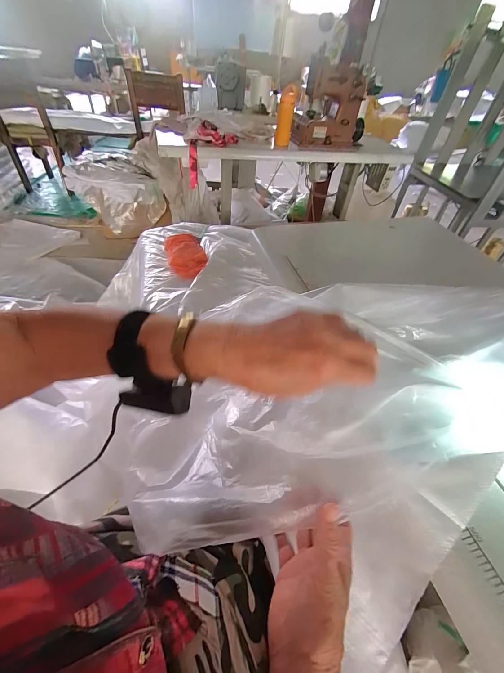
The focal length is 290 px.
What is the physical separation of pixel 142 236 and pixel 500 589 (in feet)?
4.026

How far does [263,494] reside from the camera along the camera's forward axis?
27.7 cm

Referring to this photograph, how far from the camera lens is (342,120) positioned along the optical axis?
1.227 metres

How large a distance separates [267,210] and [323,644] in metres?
2.171

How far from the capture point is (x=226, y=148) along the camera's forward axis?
1.133m

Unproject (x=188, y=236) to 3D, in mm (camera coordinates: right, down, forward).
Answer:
(-233, -369, 1071)

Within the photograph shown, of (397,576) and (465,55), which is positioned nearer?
(397,576)

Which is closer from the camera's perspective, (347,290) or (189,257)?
(347,290)

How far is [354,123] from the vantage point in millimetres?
1258

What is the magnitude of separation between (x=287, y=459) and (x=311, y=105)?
146.6 centimetres

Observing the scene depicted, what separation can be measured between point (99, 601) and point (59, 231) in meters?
2.173

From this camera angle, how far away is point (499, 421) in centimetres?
34.7

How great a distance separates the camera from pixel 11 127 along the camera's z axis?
2005 millimetres

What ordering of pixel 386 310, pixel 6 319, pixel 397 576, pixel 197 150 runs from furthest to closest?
pixel 197 150, pixel 386 310, pixel 397 576, pixel 6 319

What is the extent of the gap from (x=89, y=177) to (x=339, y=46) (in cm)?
141.1

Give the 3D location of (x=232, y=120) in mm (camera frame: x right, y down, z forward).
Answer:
(-90, -972, 1309)

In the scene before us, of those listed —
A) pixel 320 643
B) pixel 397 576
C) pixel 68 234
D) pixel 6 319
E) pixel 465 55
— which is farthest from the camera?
pixel 68 234

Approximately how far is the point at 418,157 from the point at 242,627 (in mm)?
2087

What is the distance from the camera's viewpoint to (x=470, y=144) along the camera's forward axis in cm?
158.5

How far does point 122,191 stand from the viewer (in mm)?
1595

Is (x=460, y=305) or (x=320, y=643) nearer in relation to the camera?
(x=320, y=643)

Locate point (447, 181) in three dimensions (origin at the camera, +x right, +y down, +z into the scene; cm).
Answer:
(115.8, -92.1, 172.1)

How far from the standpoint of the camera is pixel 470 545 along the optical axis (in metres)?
0.267
